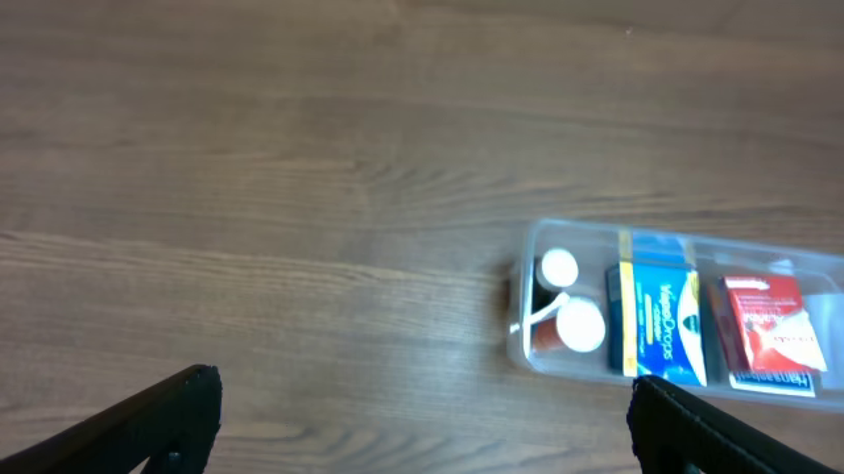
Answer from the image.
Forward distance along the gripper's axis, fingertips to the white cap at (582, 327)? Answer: ~177 mm
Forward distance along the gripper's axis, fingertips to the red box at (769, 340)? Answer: ~230 mm
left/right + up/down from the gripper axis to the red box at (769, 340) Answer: Right 309 mm; down 177 mm
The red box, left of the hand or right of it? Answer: Right
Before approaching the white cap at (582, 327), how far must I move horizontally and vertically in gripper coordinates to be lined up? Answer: Right 114 mm; down 120 mm
